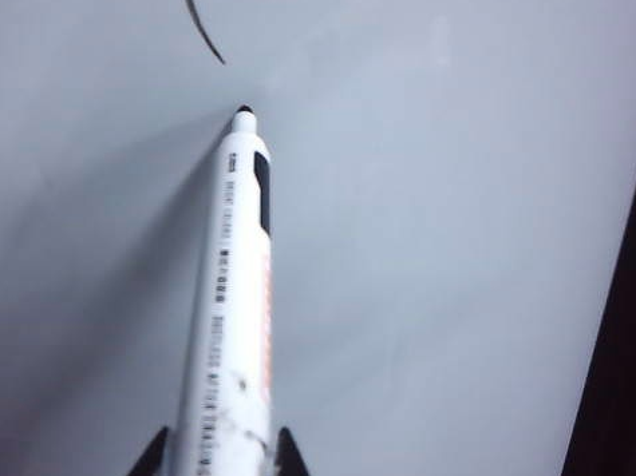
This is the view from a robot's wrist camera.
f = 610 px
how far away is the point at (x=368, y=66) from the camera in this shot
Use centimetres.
16.3 centimeters from the camera.
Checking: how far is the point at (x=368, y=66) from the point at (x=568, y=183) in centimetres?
Close to 6.6 centimeters.
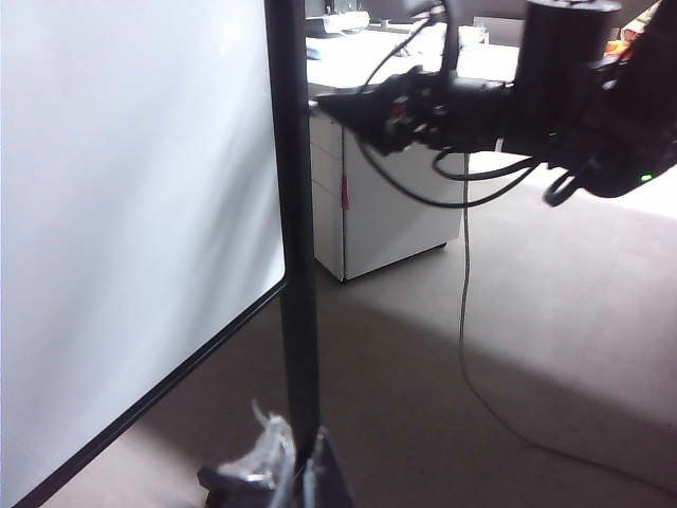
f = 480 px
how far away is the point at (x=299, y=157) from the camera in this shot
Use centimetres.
46.3 centimeters from the camera.
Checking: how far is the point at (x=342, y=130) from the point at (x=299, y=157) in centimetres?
Close to 84.8 centimeters.
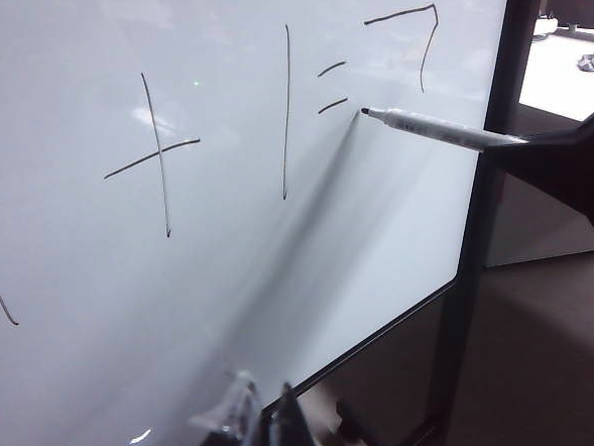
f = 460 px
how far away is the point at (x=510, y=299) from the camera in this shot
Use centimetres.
146.2 centimeters from the camera.
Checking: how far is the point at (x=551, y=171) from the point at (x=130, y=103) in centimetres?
Close to 26.0 centimeters.
